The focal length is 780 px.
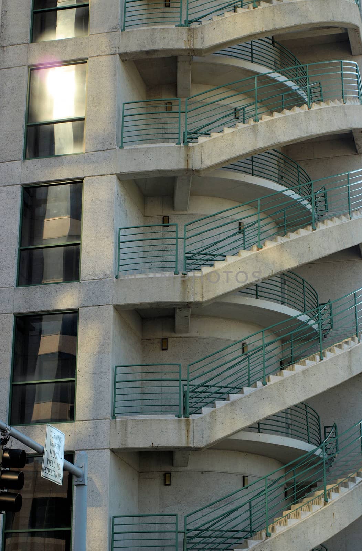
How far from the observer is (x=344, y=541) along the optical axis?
71.3ft

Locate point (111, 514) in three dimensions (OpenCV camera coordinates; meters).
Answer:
(-1.57, 5.40, 17.75)

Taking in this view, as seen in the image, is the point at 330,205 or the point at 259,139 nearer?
the point at 259,139

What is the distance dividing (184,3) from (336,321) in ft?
35.5

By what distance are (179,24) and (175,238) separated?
7003mm

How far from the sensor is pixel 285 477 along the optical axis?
22.0 metres

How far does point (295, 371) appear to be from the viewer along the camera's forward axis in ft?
60.8

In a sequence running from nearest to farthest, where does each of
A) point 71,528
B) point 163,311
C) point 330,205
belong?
point 71,528 < point 163,311 < point 330,205

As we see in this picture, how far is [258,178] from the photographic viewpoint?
2206 centimetres

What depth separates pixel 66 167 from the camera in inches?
821

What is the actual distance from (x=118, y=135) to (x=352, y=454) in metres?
11.3

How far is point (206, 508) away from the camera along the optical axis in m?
19.7

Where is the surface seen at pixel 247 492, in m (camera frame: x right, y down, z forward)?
(1.70, 5.53, 19.97)

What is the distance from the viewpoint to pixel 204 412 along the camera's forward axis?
18.2m

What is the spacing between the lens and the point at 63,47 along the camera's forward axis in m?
22.1

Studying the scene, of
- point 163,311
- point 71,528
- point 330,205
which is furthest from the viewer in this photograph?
point 330,205

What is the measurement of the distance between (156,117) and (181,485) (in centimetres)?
1059

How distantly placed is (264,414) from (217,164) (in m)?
6.80

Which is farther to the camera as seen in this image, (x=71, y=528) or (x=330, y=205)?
(x=330, y=205)

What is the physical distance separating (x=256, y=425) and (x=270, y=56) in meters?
11.8

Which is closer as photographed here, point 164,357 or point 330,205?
point 164,357

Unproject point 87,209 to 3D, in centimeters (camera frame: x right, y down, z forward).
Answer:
(-242, -171, 2034)

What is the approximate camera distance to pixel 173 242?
2202 centimetres
